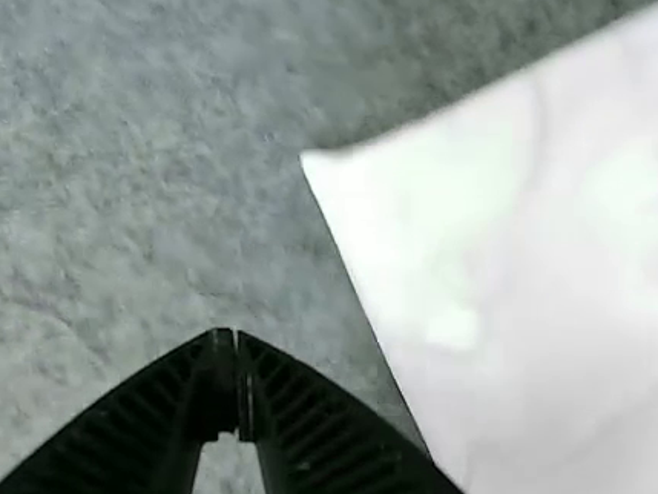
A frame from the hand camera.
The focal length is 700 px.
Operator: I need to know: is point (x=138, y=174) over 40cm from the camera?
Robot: No.
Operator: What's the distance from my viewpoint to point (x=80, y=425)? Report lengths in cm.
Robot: Around 10cm.
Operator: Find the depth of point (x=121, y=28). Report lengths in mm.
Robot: Somewhere near 197mm.
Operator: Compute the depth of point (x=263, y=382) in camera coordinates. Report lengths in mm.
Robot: I'd say 113mm.
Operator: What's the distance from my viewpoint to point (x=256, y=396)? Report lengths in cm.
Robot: That's 11cm.
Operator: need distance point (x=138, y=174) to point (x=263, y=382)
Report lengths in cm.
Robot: That's roughly 11cm.
